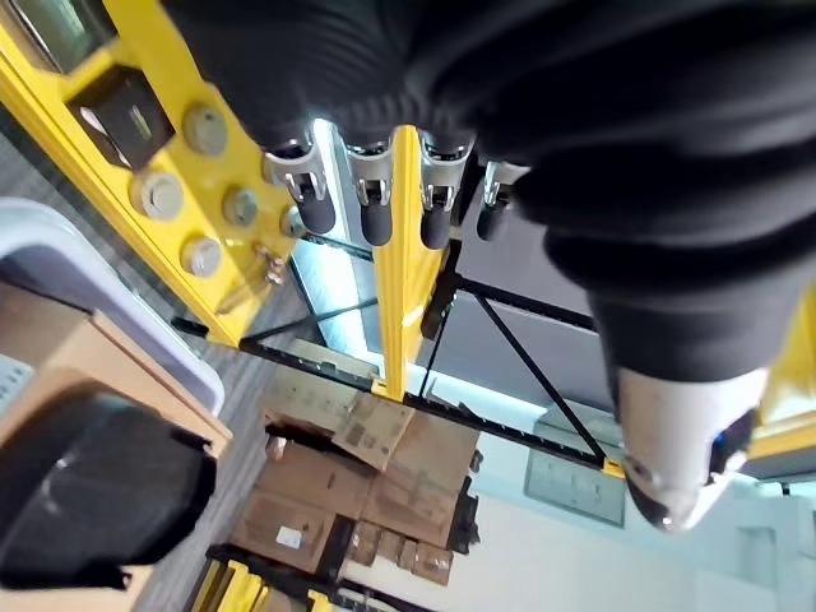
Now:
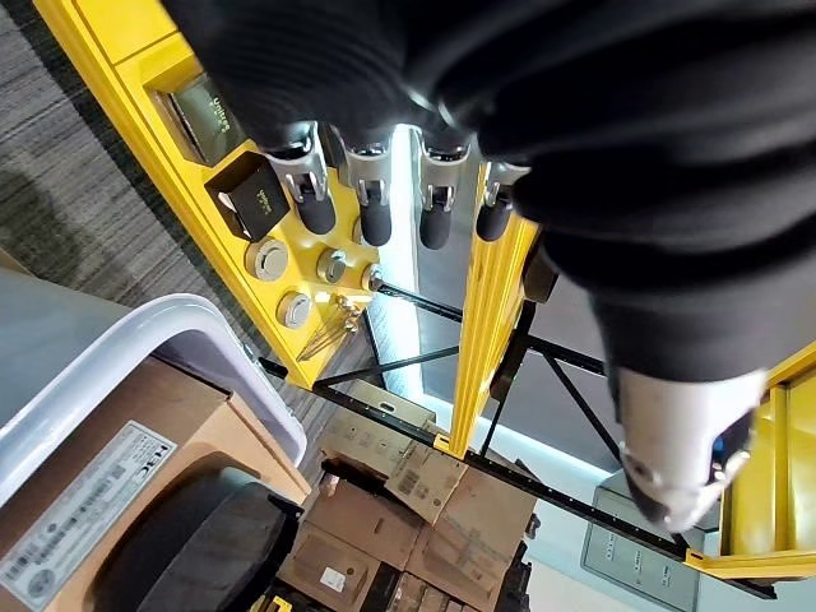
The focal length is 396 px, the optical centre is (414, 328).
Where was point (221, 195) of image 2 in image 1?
[85, 113]
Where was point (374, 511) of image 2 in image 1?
[325, 468]
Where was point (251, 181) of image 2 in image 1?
[122, 98]
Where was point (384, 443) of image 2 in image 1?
[328, 399]
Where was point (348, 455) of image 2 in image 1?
[292, 415]
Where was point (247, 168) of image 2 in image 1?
[115, 82]
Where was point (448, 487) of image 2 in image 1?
[394, 435]
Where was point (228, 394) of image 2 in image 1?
[92, 314]
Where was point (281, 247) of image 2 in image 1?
[172, 181]
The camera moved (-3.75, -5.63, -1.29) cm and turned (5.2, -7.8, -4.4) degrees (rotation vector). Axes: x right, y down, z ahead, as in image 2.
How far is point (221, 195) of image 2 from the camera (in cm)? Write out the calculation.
In image 1: (85, 113)
Lens distortion: small
Corrected for the turn = (85, 113) rotated by (-5.2, 7.8, 4.4) degrees = (192, 155)
Shift in y = 155 - 195 = -40 px
Pixels from centre = 155 - 328 = -173 px
Depth = (focal length × move down - pixels from centre × move ahead) / shift = (396 × (-5.63) - (-173) × (-1.29)) / (-40) = (-2229.48 - 223.17) / (-40) = -2452.65 / (-40) = 61.3 cm
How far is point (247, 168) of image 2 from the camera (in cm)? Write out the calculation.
In image 1: (115, 82)
Lens distortion: small
Corrected for the turn = (115, 82) rotated by (-5.2, 7.8, 4.4) degrees = (219, 129)
Shift in y = 129 - 168 = -39 px
Pixels from centre = 129 - 328 = -199 px
Depth = (focal length × move down - pixels from centre × move ahead) / shift = (396 × (-5.63) - (-199) × (-1.29)) / (-39) = (-2229.48 - 256.71) / (-39) = -2486.19 / (-39) = 63.7 cm
